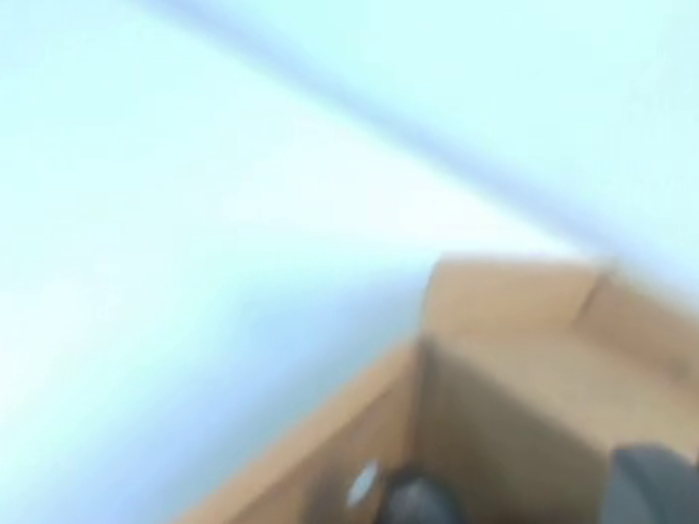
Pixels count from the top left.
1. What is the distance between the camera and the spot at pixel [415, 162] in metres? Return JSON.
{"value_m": 0.946}
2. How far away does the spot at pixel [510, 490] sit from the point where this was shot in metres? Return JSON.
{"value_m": 0.646}
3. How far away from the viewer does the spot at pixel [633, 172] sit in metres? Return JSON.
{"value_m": 0.851}
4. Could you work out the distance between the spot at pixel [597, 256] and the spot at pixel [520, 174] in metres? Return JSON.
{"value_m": 0.087}
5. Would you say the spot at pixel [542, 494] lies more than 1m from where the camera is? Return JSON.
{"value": false}
